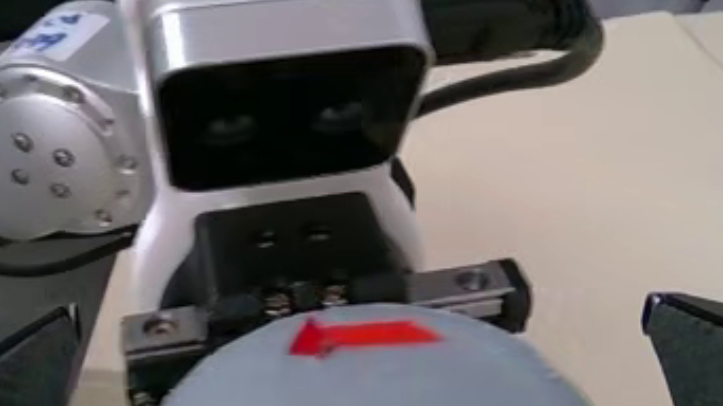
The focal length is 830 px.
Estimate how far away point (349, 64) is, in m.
0.12
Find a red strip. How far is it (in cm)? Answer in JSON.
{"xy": [318, 339], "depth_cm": 9.2}
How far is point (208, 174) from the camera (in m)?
0.14
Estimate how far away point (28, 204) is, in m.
0.24
